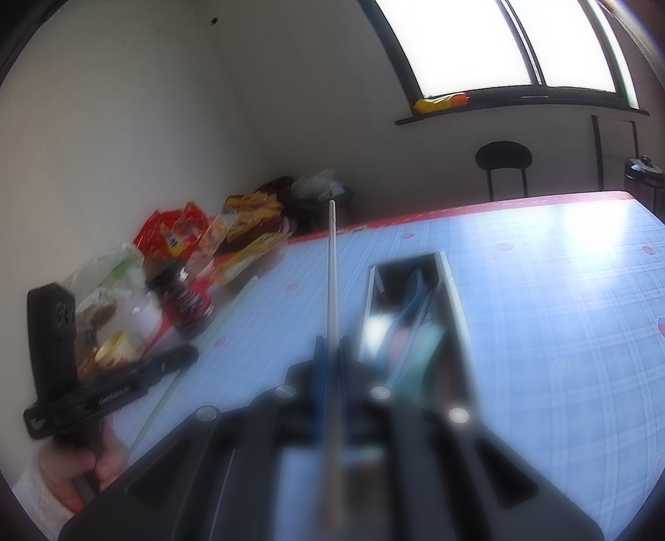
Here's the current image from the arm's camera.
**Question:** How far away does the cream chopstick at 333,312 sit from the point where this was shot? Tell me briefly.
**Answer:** Close to 6 in.

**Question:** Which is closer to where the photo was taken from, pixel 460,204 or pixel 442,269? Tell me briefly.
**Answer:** It's pixel 442,269.

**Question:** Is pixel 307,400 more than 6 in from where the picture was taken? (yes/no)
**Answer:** No.

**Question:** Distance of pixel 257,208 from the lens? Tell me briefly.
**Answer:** 42 in from the camera.

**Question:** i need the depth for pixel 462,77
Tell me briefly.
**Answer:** Roughly 32 in.

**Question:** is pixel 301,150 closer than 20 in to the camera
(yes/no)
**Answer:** No.

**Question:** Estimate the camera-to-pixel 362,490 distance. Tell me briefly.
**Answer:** Looks like 5 in.

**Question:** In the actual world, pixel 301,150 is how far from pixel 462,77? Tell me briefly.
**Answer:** The distance is about 37 in.

